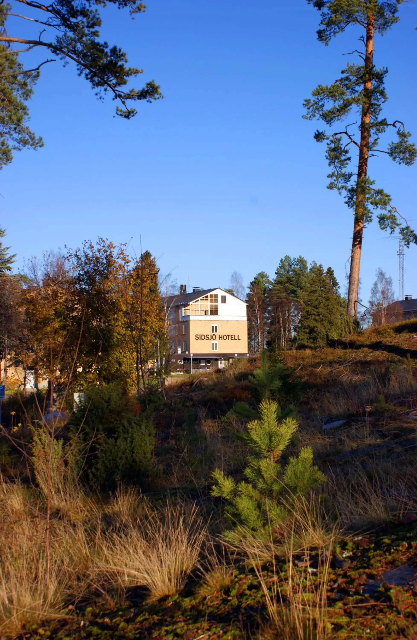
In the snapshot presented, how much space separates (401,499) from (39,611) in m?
2.56

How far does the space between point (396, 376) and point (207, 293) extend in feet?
189

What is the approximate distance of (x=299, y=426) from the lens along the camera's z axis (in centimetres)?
853

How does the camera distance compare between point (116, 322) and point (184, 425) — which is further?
point (116, 322)

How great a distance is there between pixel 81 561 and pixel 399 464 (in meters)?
2.96

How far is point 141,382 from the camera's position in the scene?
61.1 ft

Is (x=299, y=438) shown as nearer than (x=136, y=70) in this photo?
Yes

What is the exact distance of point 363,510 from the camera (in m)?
4.18

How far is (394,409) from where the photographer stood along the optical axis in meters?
8.28

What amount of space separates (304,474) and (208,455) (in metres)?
3.89

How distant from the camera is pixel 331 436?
7.57 metres

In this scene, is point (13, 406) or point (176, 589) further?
point (13, 406)

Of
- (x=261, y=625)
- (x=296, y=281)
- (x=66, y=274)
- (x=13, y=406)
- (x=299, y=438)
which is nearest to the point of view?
(x=261, y=625)

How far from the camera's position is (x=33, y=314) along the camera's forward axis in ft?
69.5

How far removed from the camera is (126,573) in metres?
3.72

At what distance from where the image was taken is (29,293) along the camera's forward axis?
21.9 metres

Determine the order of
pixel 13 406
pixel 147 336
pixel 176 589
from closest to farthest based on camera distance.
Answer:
pixel 176 589, pixel 147 336, pixel 13 406

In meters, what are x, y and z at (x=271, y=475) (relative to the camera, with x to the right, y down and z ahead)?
(0.45, 1.10, 4.05)

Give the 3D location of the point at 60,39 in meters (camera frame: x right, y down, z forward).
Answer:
(-2.91, -5.52, 11.21)

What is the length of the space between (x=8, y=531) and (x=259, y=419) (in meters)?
2.54

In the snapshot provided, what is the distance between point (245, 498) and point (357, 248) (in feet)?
54.4

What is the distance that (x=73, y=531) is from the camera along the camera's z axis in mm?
4711

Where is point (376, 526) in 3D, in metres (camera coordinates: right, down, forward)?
(1.14, 1.41, 3.89)
